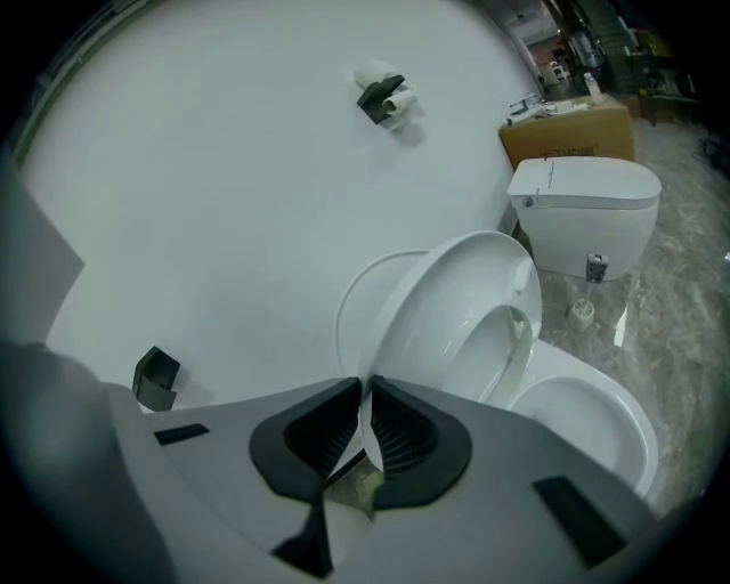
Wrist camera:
Query: Distance from camera to the surface at (253, 307): does it exceed 0.6 metres? Return a boolean.
Result: False
Query: More than 1.5 metres between the camera and the surface at (495, 171)? Return a boolean.
Result: False
Query: At what distance from the camera does the surface at (311, 343) appear?
Result: ~0.509 metres.
Query: What's the depth of the surface at (407, 205) in this frame?
Result: ~0.533 metres.
Query: Tell me the distance from the viewpoint to the surface at (423, 144).
Result: ~0.499 metres.
Query: So how far away from us is the surface at (215, 365) in this picture?
Result: ~0.392 metres.
Query: Report the depth value at the surface at (381, 199).
Result: ~0.490 metres.
